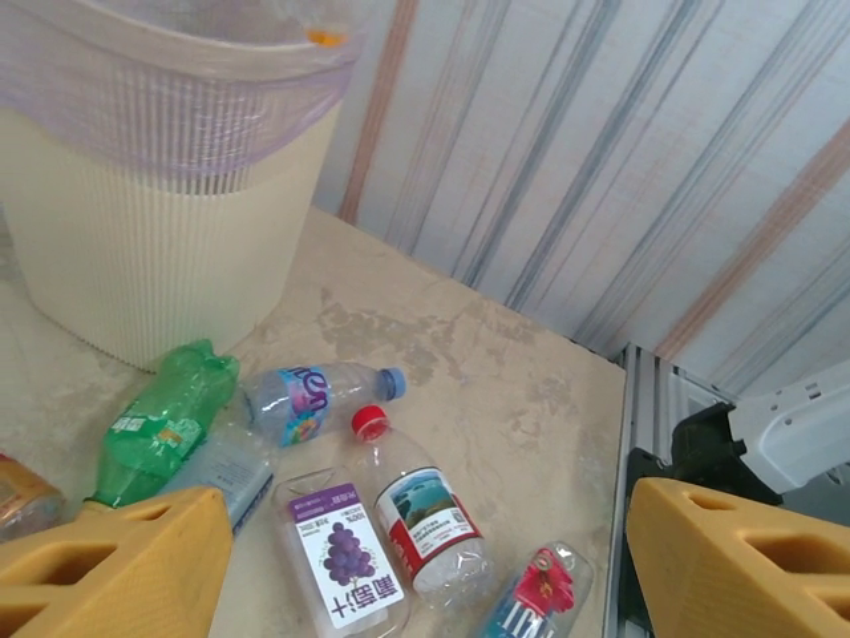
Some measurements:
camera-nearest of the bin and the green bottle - The bin
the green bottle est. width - 2.2 inches
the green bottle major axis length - 5.2 inches
